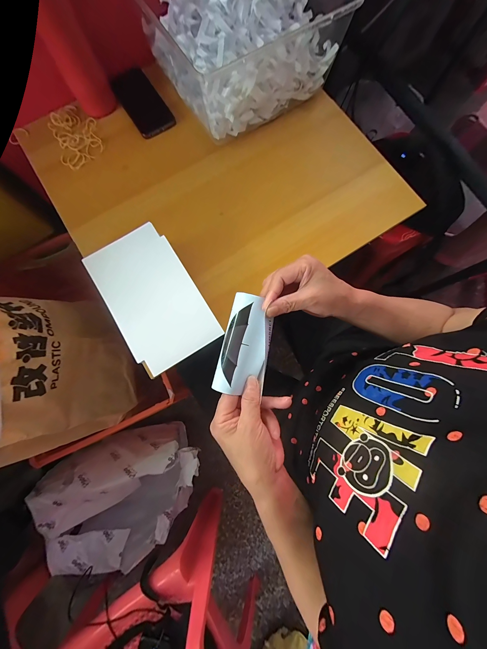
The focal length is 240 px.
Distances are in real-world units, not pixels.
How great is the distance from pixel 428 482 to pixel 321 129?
0.597 metres

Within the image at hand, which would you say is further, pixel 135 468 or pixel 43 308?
pixel 135 468

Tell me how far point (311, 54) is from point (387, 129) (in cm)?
78.7

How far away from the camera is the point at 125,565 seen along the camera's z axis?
0.727 m

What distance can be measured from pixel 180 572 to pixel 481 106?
2.403 meters

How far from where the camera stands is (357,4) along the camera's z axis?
36.2 cm

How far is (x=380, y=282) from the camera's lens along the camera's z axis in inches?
35.29

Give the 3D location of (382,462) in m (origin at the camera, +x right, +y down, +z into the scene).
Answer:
(0.123, 0.122, 0.213)

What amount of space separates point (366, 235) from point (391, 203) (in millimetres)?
82

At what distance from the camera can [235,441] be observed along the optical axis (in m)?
0.261

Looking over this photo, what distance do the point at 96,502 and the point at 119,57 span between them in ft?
3.694

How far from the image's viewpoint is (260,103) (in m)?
0.433

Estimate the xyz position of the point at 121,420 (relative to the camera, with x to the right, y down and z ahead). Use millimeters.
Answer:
(-314, 247, 621)

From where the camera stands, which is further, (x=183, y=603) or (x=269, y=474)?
(x=183, y=603)

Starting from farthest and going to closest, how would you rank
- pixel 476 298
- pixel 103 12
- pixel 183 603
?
pixel 476 298 > pixel 183 603 > pixel 103 12

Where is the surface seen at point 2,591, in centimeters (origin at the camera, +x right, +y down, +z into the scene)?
(-63.4, 70.2, 63.5)

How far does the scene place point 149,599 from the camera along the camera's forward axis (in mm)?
557

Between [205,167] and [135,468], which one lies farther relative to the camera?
[135,468]

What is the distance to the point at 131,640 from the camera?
0.556 m

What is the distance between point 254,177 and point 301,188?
0.096 m

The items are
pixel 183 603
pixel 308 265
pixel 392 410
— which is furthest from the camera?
pixel 183 603

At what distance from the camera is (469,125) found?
2.797 feet

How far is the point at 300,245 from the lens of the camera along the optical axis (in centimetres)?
46.7
